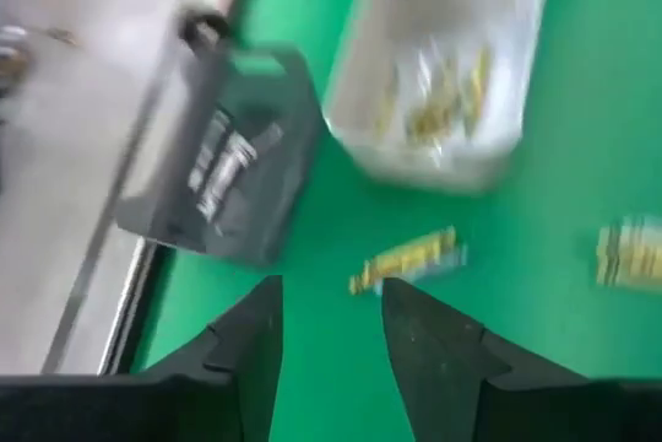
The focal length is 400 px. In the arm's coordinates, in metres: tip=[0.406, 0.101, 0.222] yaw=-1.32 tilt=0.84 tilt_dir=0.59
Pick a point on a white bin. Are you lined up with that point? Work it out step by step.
White bin: at (390, 22)
Spot straight below the gripper: (417, 365)
Error right in the image ≈ 0.018 m (measured parallel to the ground, though from here the point appears left of the landing spot)
Error up in the image ≈ 0.312 m
Image right, in the arm's axes = (cos(yaw), sin(yaw)) = (cos(-1.32), sin(-1.32)) = (0.248, -0.969)
Image up, in the arm's axes = (-sin(yaw), cos(yaw)) = (0.969, 0.248)
Move = error right * image right + error up * image up = 0.018 * (0.248, -0.969) + 0.312 * (0.969, 0.248) = (0.307, 0.060) m
Goal = tip + move = (0.406, 0.101) + (0.307, 0.060) = (0.713, 0.161) m
Length of the move = sqrt(0.307^2 + 0.060^2) = 0.313 m
Lined up (within 0.02 m)? 0.313 >= 0.02, so no
